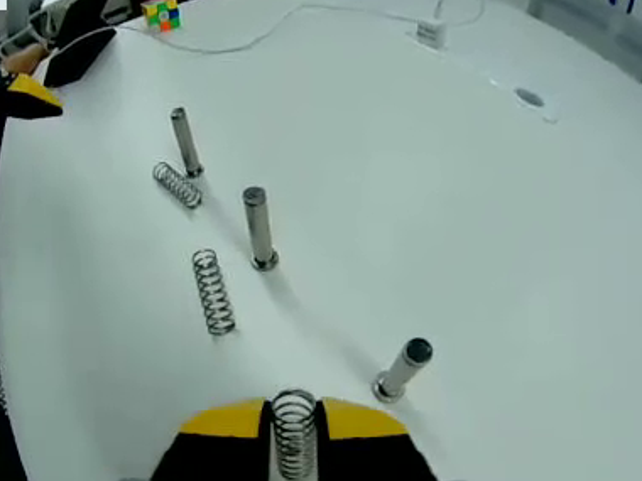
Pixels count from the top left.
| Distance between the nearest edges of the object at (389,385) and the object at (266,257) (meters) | 0.088 |
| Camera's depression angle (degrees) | 53 |
